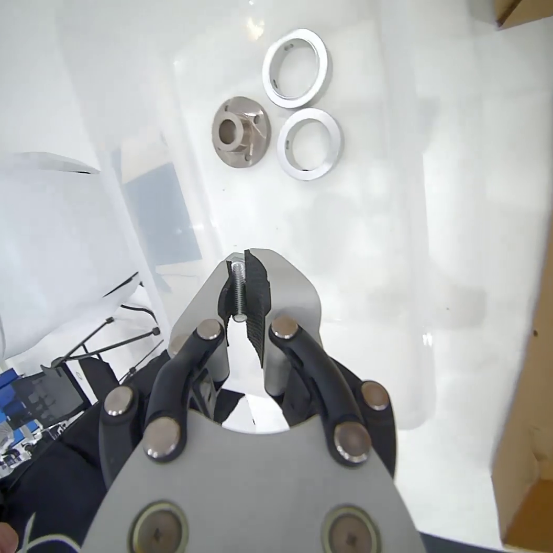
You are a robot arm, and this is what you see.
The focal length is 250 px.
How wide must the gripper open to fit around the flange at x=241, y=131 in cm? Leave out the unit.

4.9

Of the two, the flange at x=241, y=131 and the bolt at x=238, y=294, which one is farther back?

flange

